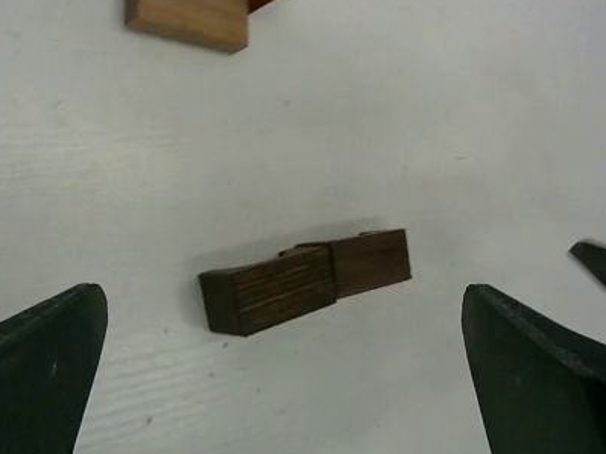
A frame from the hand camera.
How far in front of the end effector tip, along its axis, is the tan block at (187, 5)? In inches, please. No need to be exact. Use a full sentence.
Along where the gripper points, the separation between its tips and the tan block at (187, 5) is 7 inches.
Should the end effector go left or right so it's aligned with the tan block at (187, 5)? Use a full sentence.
The tan block at (187, 5) is positioned to the gripper's left.
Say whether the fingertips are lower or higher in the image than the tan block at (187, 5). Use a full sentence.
The fingertips are lower in the image.
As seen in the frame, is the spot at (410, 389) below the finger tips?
Yes.
